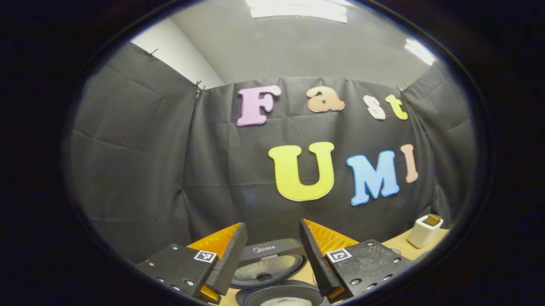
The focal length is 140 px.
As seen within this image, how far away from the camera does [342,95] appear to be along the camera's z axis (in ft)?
2.714

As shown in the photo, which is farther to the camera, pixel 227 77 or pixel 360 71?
pixel 227 77

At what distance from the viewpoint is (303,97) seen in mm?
850

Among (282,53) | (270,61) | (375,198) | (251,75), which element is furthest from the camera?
(251,75)

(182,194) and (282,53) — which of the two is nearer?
(182,194)

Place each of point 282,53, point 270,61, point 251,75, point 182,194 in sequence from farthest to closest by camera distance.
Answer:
point 251,75 > point 270,61 > point 282,53 > point 182,194

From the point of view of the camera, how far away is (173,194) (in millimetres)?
592

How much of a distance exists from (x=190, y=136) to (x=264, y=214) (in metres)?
0.731

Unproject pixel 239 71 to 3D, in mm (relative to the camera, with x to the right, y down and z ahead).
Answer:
(-682, -1930, 2235)

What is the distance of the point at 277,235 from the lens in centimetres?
59.4

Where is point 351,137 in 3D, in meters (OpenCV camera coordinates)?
(0.475, -0.111, 0.717)

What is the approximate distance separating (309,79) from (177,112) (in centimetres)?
103.1

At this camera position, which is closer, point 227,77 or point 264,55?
point 264,55

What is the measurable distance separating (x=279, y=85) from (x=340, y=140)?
25.28 inches

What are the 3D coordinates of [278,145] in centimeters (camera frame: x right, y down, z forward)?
(3.2, -5.3, 74.1)

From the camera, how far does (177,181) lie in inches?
25.36

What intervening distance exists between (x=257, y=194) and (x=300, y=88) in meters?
0.865

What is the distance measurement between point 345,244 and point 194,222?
2.772 ft

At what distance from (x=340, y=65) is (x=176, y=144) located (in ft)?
9.434

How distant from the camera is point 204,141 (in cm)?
78.0

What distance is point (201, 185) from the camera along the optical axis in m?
0.686

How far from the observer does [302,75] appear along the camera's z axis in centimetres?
228.3

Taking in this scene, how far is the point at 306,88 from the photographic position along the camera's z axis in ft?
2.885
